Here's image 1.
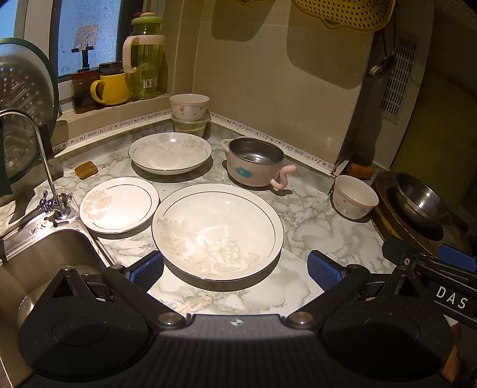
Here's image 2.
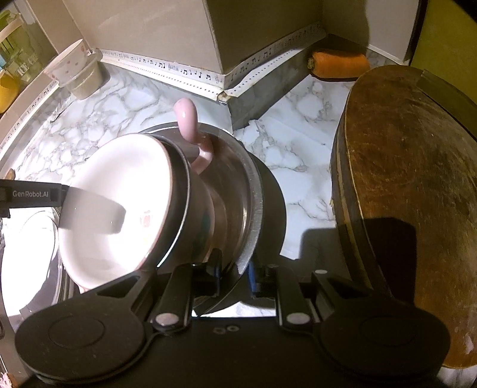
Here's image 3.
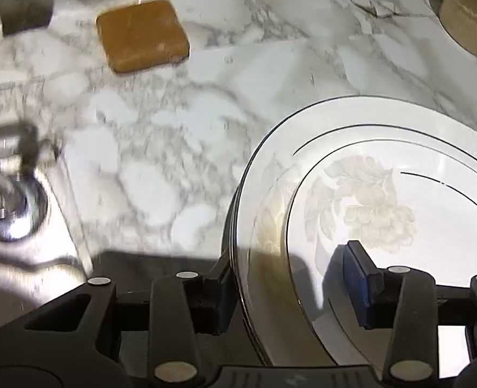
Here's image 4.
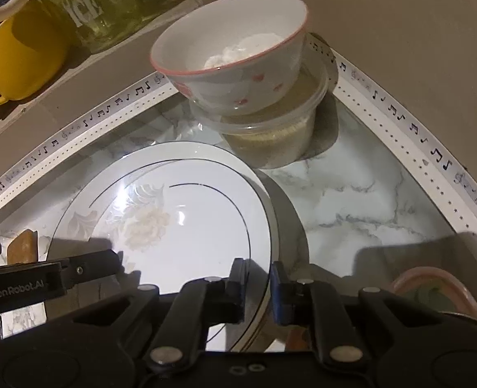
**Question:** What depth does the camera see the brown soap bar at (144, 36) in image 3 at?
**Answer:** Approx. 22.2 centimeters.

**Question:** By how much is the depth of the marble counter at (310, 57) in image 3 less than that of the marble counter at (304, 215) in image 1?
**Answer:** 17.9 centimeters.

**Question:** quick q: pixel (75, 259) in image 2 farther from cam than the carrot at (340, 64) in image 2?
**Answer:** Nope.

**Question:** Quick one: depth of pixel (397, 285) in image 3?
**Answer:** Approx. 10.4 centimeters.

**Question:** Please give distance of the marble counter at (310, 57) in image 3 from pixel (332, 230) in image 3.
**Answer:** Approx. 14.5 centimeters.

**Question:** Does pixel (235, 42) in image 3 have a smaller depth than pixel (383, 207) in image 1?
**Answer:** Yep.

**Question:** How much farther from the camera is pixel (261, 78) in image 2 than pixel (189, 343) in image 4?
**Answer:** 15.6 centimeters.

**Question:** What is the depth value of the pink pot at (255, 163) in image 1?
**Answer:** Approx. 43.1 centimeters.

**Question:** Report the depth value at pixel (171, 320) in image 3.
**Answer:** Approx. 8.3 centimeters.

